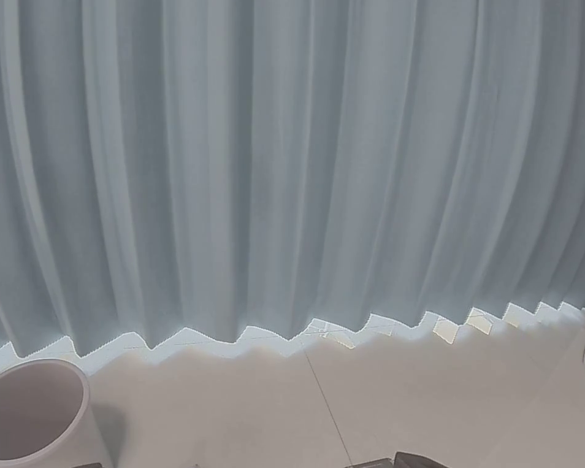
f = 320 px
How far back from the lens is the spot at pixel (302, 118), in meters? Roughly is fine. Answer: Looks like 0.69 m.
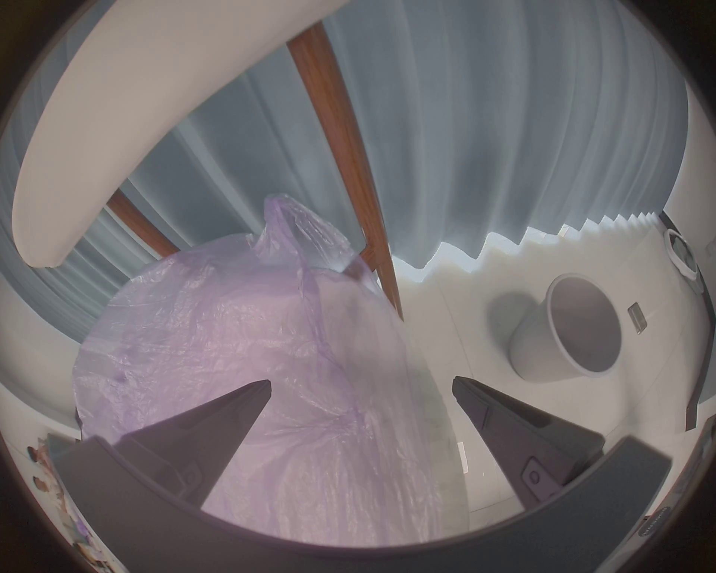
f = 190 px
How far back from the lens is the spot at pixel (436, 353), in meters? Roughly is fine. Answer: Looks like 0.51 m.
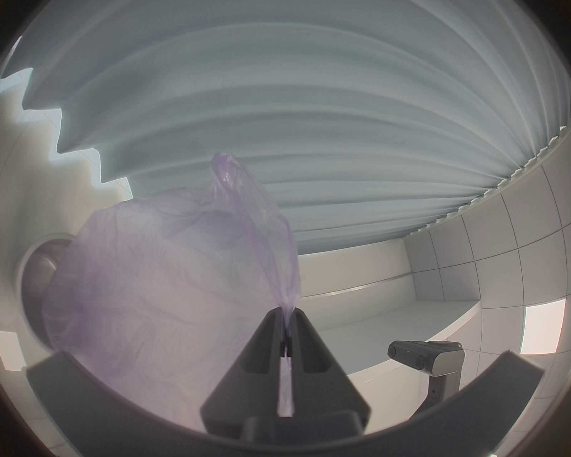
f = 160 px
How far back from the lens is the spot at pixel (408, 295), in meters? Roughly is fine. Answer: Looks like 1.86 m.
